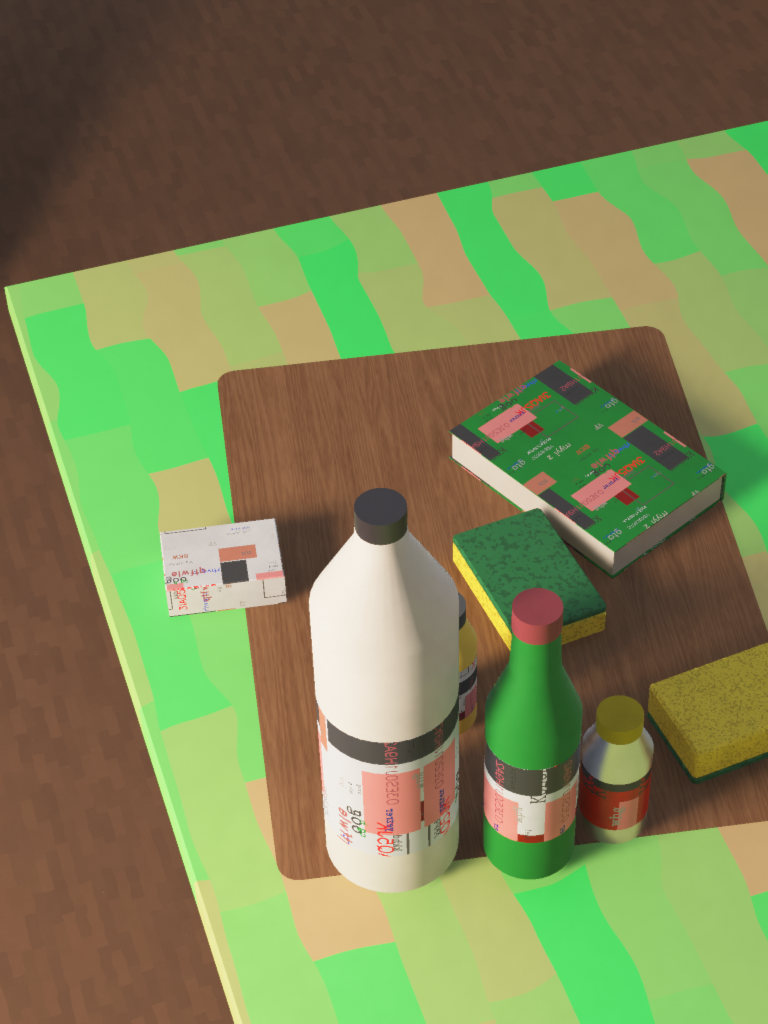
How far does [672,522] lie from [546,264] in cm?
33.3

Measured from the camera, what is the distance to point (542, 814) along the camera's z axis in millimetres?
1372

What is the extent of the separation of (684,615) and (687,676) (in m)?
0.093

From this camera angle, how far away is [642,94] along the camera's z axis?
143.32 inches

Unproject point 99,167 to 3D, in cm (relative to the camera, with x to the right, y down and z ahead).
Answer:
(-46.1, -55.8, 353.3)

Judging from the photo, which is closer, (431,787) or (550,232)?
(431,787)

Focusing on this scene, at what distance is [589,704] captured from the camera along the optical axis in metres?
1.523

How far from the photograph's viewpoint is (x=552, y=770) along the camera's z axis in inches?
52.85

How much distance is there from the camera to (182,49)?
376.8 centimetres

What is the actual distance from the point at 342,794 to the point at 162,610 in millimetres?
291

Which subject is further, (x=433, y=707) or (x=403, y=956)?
(x=403, y=956)

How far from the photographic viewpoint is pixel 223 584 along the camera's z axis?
1.573 metres

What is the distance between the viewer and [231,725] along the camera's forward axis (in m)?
1.518

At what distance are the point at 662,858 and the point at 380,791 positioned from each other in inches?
8.37

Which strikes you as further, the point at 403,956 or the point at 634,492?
the point at 634,492

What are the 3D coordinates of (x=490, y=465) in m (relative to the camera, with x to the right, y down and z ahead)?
(0.081, -0.035, 1.662)

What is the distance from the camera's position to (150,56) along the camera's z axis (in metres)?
3.755
